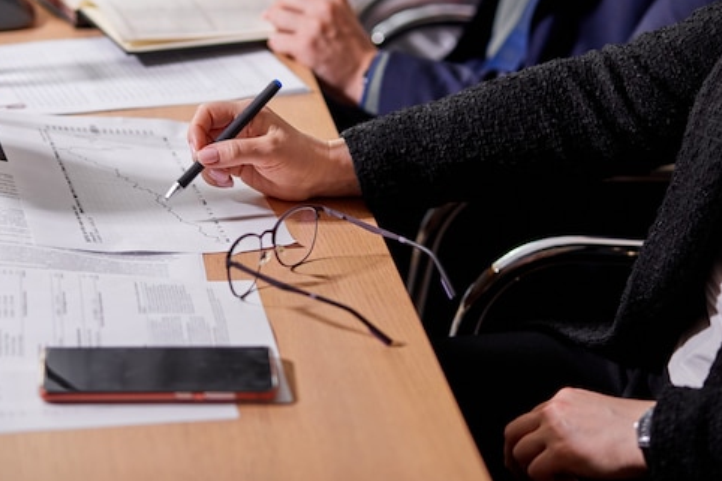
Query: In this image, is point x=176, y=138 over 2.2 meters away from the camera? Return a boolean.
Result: false
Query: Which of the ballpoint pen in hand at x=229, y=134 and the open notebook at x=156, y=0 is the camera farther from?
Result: the open notebook
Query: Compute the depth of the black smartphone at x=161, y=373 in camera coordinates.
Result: ~1.06 meters
